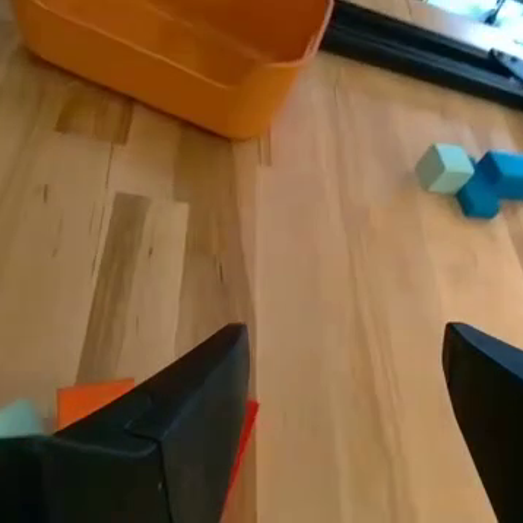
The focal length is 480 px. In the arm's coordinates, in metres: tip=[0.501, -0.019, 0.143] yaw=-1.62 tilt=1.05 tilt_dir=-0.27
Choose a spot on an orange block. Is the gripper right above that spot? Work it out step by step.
Orange block: at (91, 395)
Going straight down, the gripper lands at: (219, 482)
Offset right in the image ≈ -0.062 m
Offset up in the image ≈ 0.023 m
Image right, in the arm's axes = (cos(yaw), sin(yaw)) = (cos(-1.62), sin(-1.62)) = (-0.049, -0.999)
Image up, in the arm's axes = (-sin(yaw), cos(yaw)) = (0.999, -0.049)
Move = offset right × image right + offset up × image up = -0.062 × (-0.049, -0.999) + 0.023 × (0.999, -0.049) = (0.026, 0.061) m
Goal = tip + move = (0.501, -0.019) + (0.026, 0.061) = (0.527, 0.042) m
Distance to move = √(0.026² + 0.061²) = 0.066 m
Lined up (within 0.02 m)? 0.066 ≥ 0.02, so no
